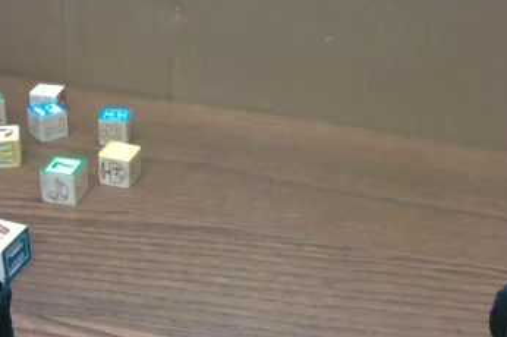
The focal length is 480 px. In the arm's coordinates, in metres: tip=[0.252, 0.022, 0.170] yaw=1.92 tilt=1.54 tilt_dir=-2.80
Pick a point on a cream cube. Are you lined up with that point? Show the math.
Cream cube: at (117, 160)
Going straight down, the gripper lands: below the image
Offset right in the image ≈ -0.118 m
Offset up in the image ≈ 0.305 m
Image right, in the arm's axes = (cos(yaw), sin(yaw)) = (cos(1.92), sin(1.92)) = (-0.342, 0.940)
Image up, in the arm's axes = (-sin(yaw), cos(yaw)) = (-0.940, -0.342)
Move = offset right * image right + offset up * image up = -0.118 * (-0.342, 0.940) + 0.305 * (-0.940, -0.342) = (-0.246, -0.215) m
Target = tip + move = (0.252, 0.022) + (-0.246, -0.215) = (0.006, -0.193) m
Length of the move = sqrt((-0.246)^2 + (-0.215)^2) = 0.327 m
Lined up (within 0.02 m)? 0.327 >= 0.02, so no
